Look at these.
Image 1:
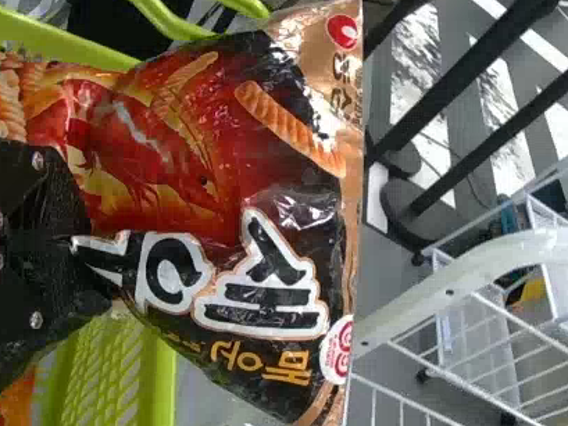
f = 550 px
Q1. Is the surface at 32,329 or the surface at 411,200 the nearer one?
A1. The surface at 32,329

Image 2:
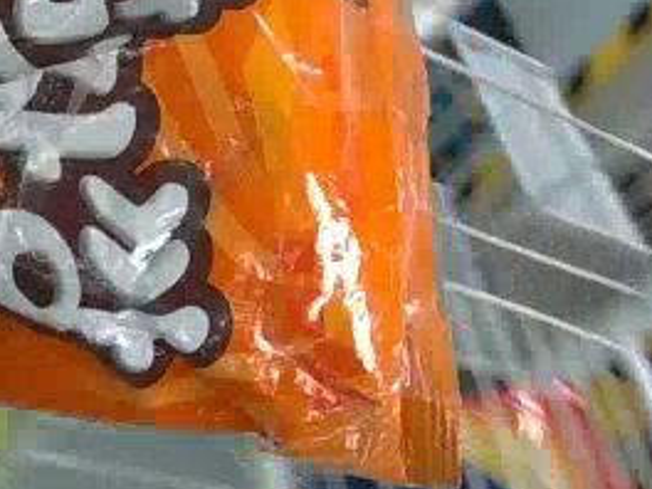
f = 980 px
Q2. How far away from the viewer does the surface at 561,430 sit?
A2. 48 cm

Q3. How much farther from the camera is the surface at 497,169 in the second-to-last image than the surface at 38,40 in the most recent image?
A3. 290 cm

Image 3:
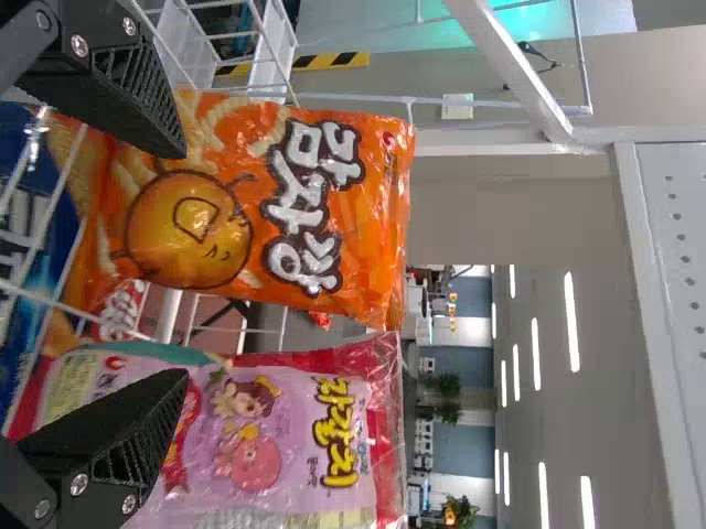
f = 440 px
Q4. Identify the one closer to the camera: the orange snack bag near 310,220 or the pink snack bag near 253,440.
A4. The pink snack bag

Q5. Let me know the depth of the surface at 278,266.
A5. 28 cm

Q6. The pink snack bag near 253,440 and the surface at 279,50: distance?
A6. 178 cm

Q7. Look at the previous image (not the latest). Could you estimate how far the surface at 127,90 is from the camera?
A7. 16 cm

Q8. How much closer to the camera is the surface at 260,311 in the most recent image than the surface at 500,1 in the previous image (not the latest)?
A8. 146 cm

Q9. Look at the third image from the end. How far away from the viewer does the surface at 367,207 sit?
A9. 218 cm

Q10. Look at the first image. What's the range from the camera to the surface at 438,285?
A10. 31 cm

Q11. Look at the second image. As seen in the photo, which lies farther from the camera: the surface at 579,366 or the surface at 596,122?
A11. The surface at 596,122

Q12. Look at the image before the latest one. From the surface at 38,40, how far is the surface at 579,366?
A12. 44 cm

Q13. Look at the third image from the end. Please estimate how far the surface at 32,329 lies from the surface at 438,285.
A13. 23 cm

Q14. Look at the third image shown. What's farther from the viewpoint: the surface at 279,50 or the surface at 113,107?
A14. The surface at 279,50

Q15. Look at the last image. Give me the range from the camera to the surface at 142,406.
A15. 12 cm

